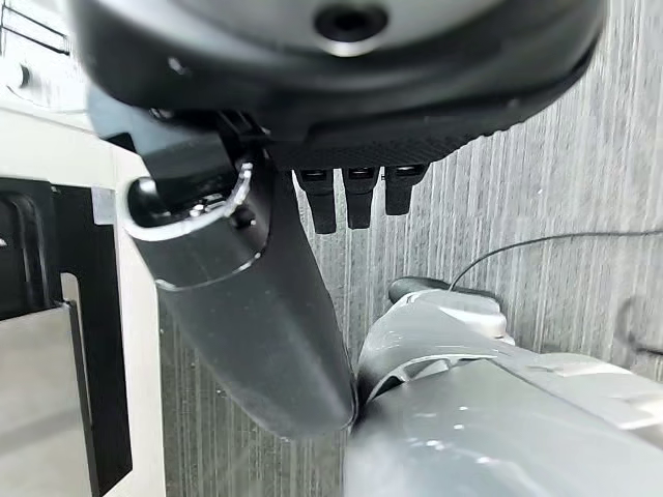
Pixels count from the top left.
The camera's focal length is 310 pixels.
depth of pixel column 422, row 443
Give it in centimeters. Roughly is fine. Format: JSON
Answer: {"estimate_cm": 10}
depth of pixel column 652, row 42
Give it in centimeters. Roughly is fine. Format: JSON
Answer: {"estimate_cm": 47}
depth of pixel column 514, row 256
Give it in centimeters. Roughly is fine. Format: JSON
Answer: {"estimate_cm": 57}
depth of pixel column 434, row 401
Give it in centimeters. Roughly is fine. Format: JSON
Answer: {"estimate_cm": 12}
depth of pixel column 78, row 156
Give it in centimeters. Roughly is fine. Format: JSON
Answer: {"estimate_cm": 50}
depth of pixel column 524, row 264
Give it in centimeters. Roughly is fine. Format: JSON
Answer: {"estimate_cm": 57}
